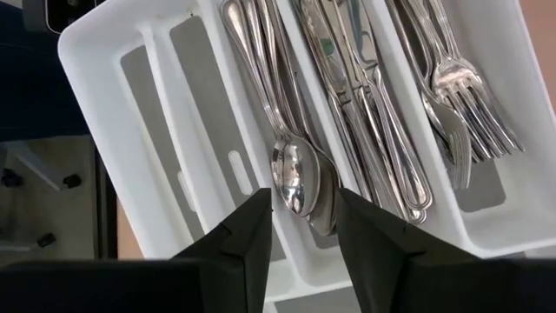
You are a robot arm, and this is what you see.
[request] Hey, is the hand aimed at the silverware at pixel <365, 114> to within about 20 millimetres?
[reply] no
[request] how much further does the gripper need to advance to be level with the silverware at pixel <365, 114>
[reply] approximately 11.3 centimetres
